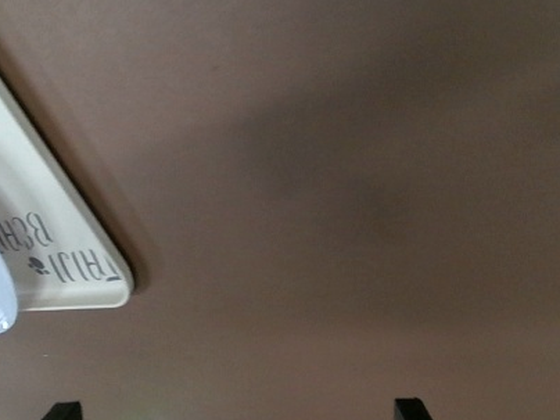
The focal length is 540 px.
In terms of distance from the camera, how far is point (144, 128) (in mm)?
303

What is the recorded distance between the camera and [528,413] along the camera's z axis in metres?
0.317

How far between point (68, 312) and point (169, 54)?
0.965ft

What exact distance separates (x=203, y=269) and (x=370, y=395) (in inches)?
5.67

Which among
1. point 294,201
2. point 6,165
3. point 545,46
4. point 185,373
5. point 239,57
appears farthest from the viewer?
point 185,373

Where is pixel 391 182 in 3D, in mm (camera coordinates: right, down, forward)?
(54, -13, 260)

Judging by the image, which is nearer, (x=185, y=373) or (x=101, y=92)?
(x=101, y=92)

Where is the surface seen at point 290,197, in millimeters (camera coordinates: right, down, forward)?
(5, -7, 291)

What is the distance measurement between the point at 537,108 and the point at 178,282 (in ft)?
0.838

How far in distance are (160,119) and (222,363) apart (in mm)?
211

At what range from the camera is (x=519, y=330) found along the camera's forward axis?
11.14 inches

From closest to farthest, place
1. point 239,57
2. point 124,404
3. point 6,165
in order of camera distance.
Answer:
1. point 239,57
2. point 6,165
3. point 124,404

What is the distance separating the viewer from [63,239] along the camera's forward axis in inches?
15.63

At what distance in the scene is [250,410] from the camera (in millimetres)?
446

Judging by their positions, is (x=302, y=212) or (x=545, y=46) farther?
(x=302, y=212)

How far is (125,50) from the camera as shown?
0.905 feet

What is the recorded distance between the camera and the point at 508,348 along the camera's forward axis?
29.3 cm

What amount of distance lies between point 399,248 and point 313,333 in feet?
0.330

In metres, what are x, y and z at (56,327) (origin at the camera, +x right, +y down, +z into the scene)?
(-0.208, 0.110, 0.495)

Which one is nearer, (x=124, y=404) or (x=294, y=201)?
(x=294, y=201)

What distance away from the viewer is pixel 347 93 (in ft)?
0.792

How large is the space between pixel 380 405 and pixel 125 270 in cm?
20.3

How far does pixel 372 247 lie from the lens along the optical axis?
0.948 feet
